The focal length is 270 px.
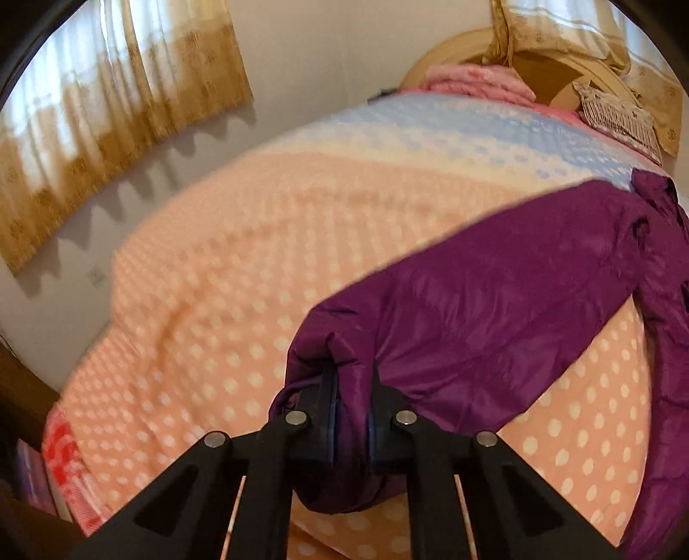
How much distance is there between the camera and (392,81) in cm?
143.5

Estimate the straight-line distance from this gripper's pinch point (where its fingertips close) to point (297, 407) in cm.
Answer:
5.1

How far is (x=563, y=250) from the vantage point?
17.8 centimetres

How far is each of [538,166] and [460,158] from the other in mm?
147

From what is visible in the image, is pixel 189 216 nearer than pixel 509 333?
No

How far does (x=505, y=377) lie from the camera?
0.126 meters

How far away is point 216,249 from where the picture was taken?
0.257 m

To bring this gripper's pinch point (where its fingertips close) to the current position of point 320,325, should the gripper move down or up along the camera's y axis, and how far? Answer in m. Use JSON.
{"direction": "up", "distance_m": 0.022}

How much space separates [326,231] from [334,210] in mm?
39

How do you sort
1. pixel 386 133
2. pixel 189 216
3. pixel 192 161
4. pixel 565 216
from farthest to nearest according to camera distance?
pixel 192 161 > pixel 386 133 > pixel 189 216 > pixel 565 216

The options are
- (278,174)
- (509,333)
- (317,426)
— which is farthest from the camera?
(278,174)

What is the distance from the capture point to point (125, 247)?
33.8cm

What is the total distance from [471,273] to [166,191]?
54.28 inches

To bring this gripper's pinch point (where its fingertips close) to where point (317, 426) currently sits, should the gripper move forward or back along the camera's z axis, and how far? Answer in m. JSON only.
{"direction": "back", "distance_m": 0.058}

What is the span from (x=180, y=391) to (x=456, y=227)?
0.282 m

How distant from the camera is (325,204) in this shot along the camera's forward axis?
0.284 m

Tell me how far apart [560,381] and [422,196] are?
0.234 metres

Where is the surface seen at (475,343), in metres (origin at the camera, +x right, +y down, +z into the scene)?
(0.075, 0.027, 0.142)

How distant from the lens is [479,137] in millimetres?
422

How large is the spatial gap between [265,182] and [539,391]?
41.2cm

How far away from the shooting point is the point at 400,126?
1.654ft

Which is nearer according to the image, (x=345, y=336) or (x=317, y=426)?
(x=317, y=426)

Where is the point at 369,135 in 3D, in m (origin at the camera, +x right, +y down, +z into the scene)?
(0.045, -0.329, 0.470)

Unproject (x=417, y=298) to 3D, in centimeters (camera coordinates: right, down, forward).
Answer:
(4.4, 0.1, 16.3)

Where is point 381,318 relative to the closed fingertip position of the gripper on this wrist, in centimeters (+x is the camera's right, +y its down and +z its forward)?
(2.0, -2.2, 2.1)

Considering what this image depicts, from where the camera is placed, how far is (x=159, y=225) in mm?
351
